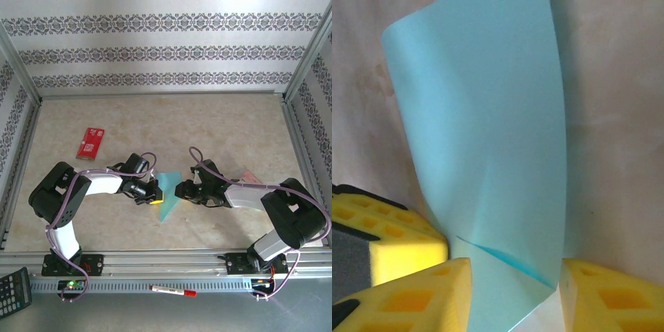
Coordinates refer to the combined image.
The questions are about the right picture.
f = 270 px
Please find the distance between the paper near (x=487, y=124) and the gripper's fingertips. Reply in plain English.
Looks like 55 mm.

